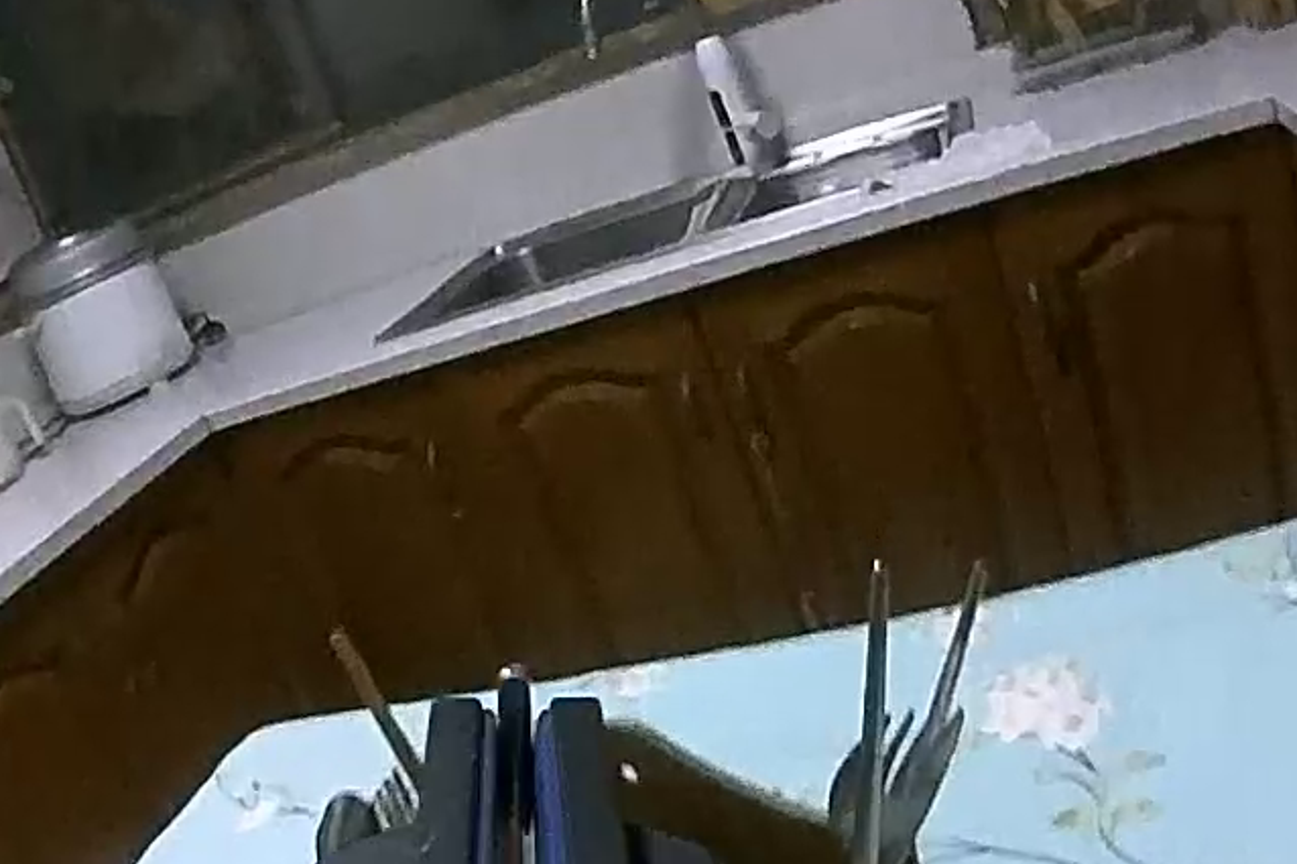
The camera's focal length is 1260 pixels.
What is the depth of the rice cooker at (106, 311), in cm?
217.2
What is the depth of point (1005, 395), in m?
1.36
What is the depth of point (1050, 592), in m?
0.60
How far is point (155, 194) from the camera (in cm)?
246.7
